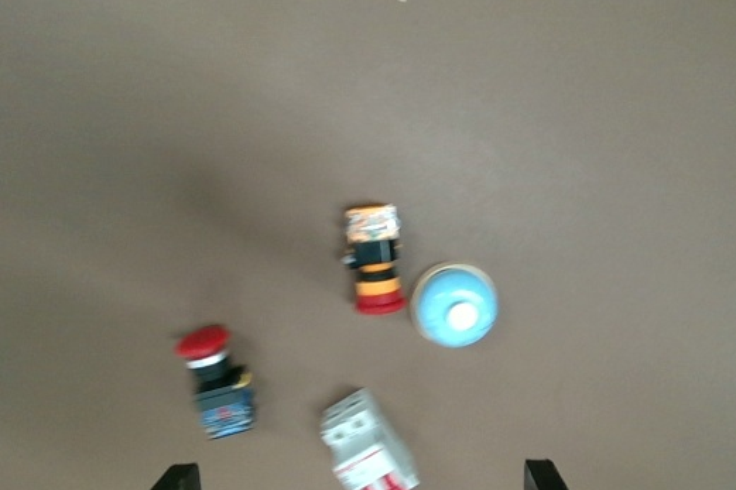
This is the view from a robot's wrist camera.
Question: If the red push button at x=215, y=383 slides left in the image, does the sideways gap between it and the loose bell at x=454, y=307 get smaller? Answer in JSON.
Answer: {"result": "no"}

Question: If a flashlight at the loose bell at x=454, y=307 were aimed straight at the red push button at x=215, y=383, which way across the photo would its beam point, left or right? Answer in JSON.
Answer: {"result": "left"}

